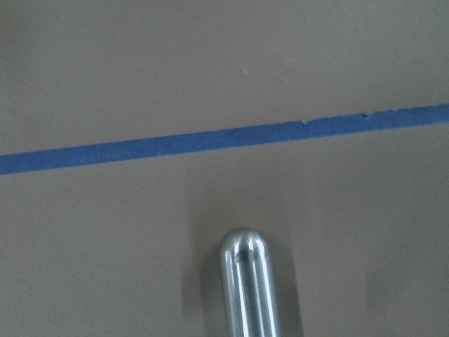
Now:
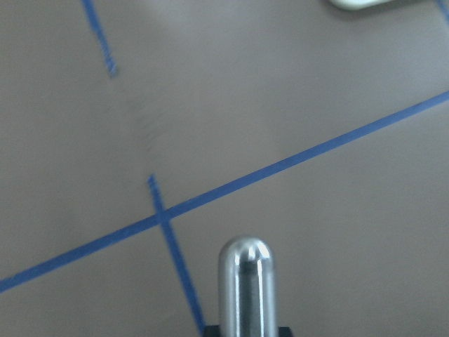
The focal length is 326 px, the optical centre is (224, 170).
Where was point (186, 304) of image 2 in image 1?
out of view
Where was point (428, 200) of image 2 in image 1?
out of view
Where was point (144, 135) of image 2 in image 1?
out of view
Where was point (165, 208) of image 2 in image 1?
out of view
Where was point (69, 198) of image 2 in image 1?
out of view
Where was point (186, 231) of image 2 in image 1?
out of view
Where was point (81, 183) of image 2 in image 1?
out of view
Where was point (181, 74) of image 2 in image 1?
out of view
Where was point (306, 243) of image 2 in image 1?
out of view
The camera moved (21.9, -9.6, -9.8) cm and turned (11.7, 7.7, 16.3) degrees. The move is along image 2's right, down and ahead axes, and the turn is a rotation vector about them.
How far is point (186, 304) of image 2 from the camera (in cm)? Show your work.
In image 1: out of view, so can't triangulate
Estimated depth ≈ 28.8 cm
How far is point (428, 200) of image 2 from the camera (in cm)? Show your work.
In image 1: out of view, so can't triangulate
Estimated depth ≈ 34.6 cm
